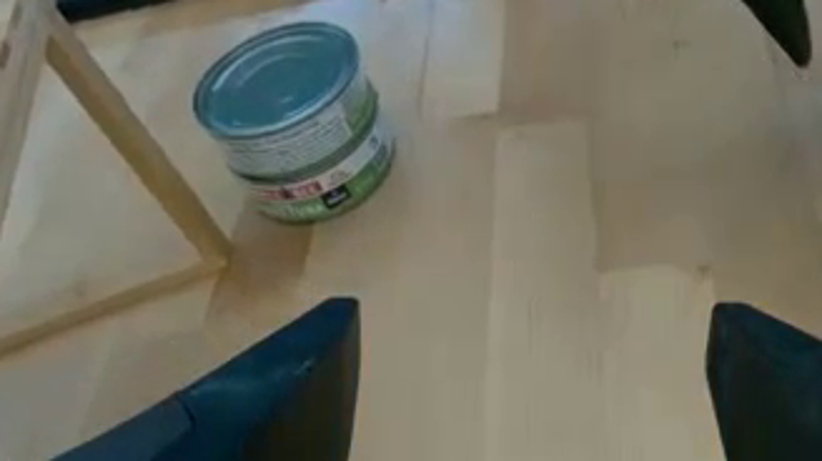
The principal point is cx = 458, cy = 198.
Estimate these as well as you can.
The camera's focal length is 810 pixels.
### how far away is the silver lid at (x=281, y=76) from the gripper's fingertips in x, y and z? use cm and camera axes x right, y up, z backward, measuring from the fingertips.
(-9.5, 7.8, -28.0)

